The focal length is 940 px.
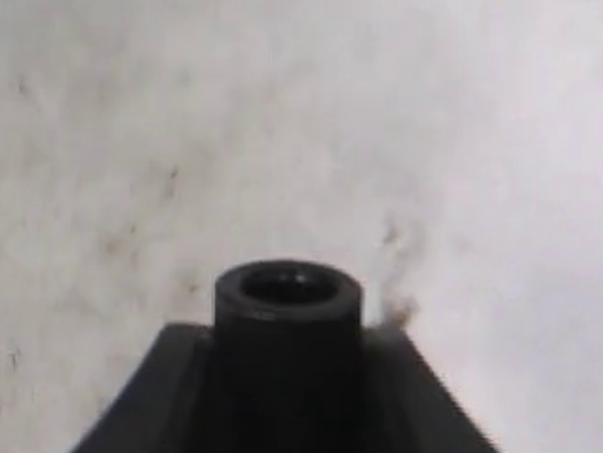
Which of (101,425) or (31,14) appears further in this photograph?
(31,14)

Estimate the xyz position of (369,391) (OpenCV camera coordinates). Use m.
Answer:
(0.007, 0.017, 0.103)

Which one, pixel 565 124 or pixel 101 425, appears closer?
pixel 101 425

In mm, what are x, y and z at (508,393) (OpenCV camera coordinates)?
(61, 48, 286)

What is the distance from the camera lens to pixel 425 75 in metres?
0.274

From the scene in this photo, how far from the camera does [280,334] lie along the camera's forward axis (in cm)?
10.2

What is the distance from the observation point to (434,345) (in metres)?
0.280

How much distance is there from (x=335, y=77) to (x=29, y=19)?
0.285ft

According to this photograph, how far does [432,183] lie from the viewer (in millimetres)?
277

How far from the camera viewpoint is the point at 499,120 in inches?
11.02

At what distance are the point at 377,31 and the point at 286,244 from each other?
0.220 ft

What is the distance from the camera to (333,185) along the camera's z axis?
0.271 metres

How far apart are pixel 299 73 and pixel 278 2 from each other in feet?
0.069

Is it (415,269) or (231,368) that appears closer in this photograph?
(231,368)

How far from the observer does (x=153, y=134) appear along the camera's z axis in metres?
0.258

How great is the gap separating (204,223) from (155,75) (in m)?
0.044

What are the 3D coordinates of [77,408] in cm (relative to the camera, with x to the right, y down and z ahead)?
(-6.1, 4.9, 26.0)

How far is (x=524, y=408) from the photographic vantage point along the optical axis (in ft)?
0.943

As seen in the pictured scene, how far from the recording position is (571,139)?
28.5 cm

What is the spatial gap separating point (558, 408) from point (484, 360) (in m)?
0.027

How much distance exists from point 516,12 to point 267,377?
8.01 inches
